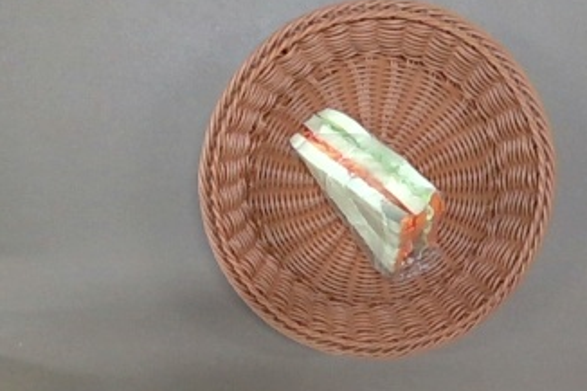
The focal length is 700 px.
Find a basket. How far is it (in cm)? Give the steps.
Pixel: (261, 263)
Edge pixels: (248, 306), (504, 50)
Span in the image = sqrt((504 - 248)**2 + (306 - 50)**2) = 362 px
Actual span ~ 29.5 cm
Distance from the camera = focal length * actual span / span in the image = 700 * 29.5 / 362 = 57.0 cm
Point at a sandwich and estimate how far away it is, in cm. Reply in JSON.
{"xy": [368, 186], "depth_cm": 52.8}
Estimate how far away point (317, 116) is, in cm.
58.9
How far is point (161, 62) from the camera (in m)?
0.599
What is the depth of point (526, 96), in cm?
56.5
